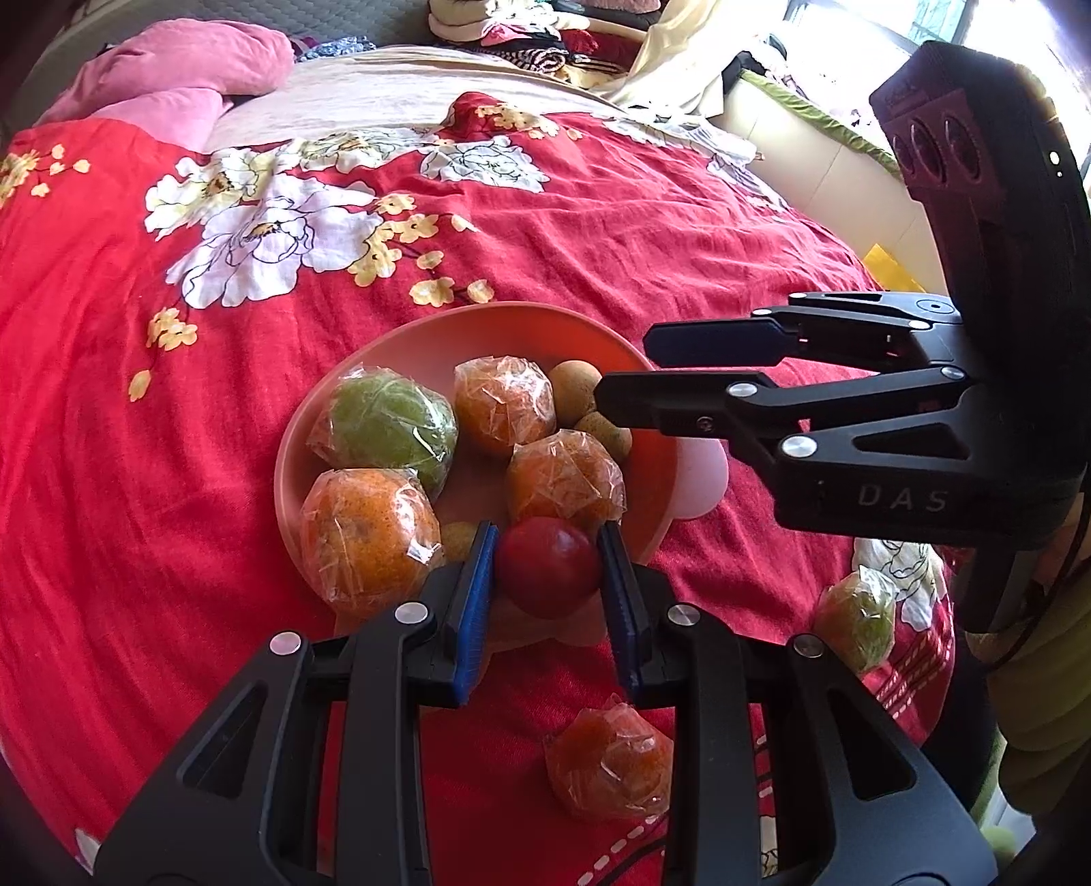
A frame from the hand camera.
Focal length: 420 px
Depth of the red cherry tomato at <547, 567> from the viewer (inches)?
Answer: 4 in.
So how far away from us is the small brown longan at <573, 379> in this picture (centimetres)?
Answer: 17 cm.
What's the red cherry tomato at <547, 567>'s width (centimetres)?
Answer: 3 cm.
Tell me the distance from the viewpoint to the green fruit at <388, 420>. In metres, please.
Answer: 0.13 m.
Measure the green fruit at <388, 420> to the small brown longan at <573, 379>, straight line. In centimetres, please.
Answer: 7 cm.
